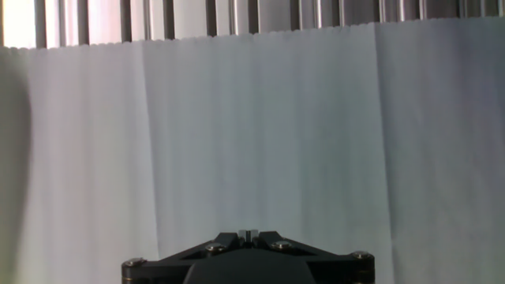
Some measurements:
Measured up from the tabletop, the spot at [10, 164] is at 0.000m.
